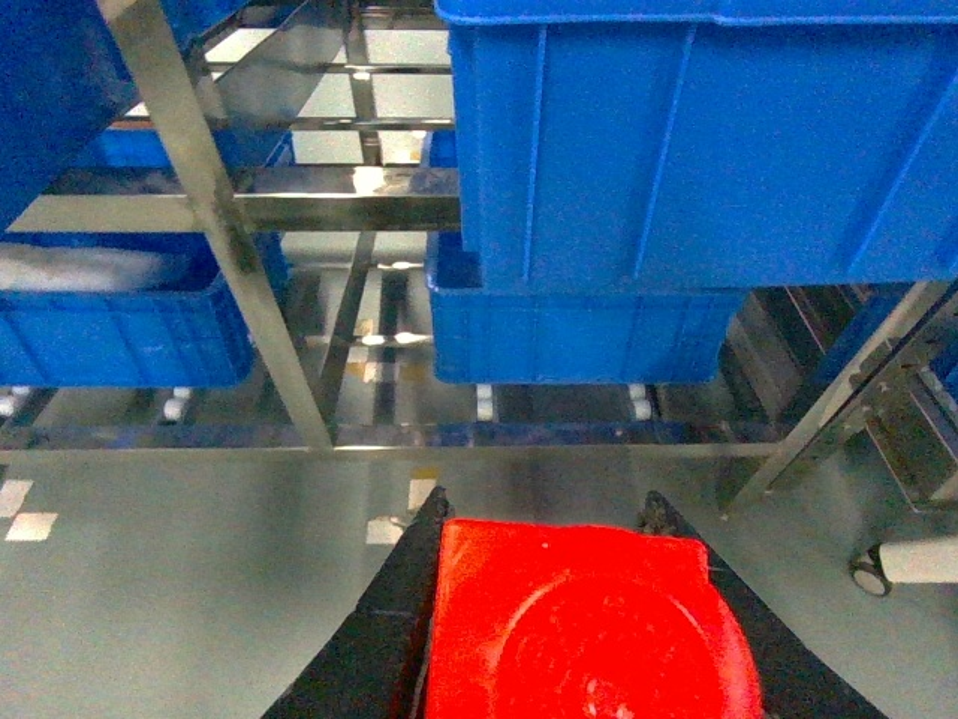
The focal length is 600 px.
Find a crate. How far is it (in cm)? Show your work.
Position in the image: (497, 337)
Edge pixels: (431, 303), (717, 361)
Size in the image = √((717 − 431)² + (361 − 303)²) = 292 px
Actual size ≈ 42.3 cm
Distance = focal length × actual size ÷ size in the image = 600 × 42.3 ÷ 292 = 86.9 cm
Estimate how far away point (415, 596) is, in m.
0.06
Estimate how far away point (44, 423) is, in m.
1.12
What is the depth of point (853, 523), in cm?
104.5
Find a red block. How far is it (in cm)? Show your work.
Position in the image: (590, 622)
Edge pixels: (434, 619), (734, 619)
Size in the image = 734 − 434 = 300 px
Actual size ≈ 3.2 cm
Distance = focal length × actual size ÷ size in the image = 600 × 3.2 ÷ 300 = 6.4 cm
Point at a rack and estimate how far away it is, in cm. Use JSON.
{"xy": [380, 385], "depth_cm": 120.2}
